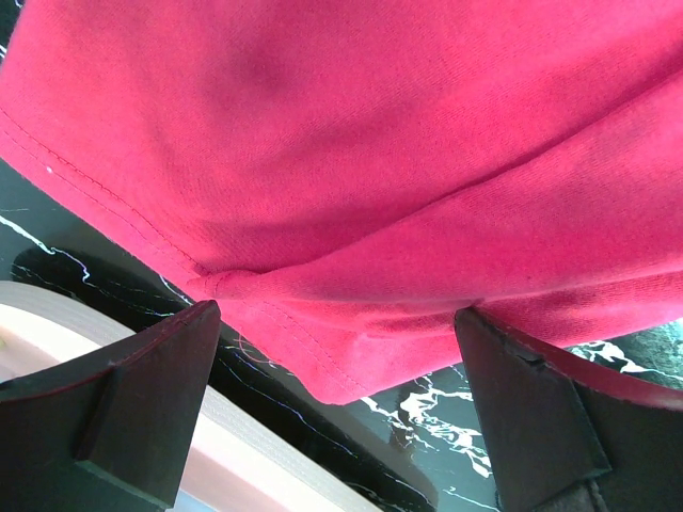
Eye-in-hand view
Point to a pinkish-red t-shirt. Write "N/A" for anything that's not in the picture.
column 352, row 160
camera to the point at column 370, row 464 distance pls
27.4 cm
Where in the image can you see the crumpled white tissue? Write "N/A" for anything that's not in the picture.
N/A
